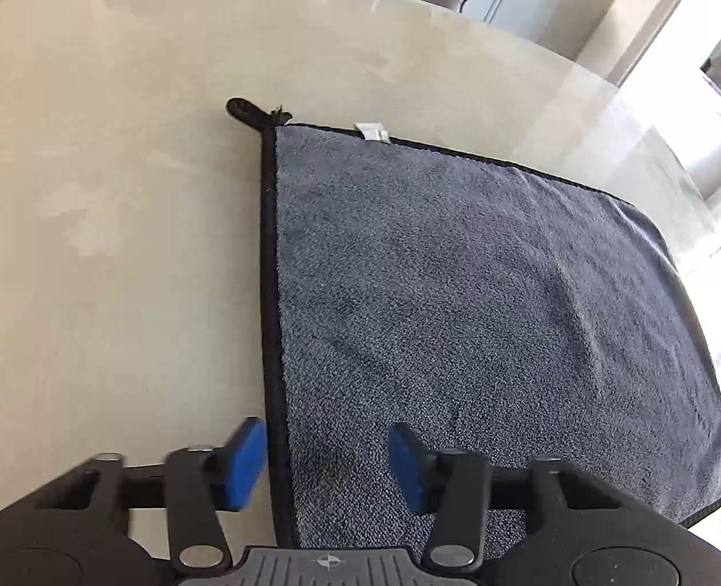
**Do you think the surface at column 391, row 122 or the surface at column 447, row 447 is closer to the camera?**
the surface at column 447, row 447

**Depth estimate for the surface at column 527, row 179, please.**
around 12.6 in

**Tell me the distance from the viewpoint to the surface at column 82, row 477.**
around 2.9 in

